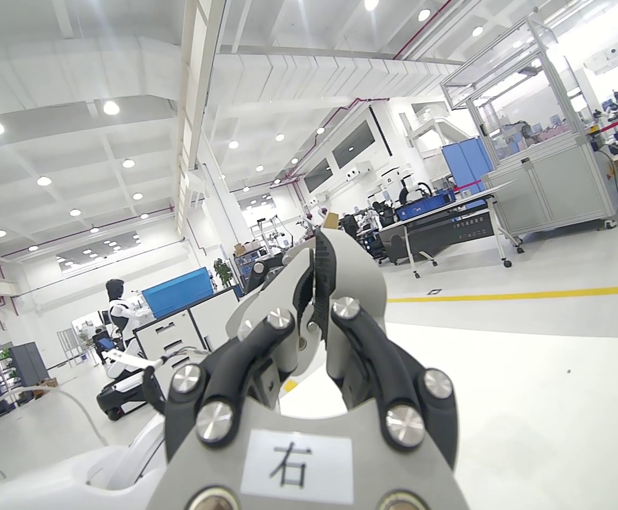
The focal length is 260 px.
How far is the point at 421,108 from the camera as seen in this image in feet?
20.315

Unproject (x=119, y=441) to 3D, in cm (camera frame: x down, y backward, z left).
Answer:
(153.7, -197.8, 155.1)

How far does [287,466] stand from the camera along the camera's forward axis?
2.56 inches

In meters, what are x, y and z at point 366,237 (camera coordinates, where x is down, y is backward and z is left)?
(-0.360, -4.762, -1.060)

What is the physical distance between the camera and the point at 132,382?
2266 millimetres

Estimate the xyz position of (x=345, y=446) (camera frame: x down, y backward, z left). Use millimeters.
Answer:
(51, -70, -10)

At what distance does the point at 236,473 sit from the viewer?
63 mm

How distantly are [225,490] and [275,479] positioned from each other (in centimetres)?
1.2

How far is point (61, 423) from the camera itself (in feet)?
9.775

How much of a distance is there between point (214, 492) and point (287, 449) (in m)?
0.020

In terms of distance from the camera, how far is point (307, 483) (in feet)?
0.204

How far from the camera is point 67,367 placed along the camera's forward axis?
5.607m

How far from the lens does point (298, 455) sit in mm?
67

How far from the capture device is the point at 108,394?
7.567 feet
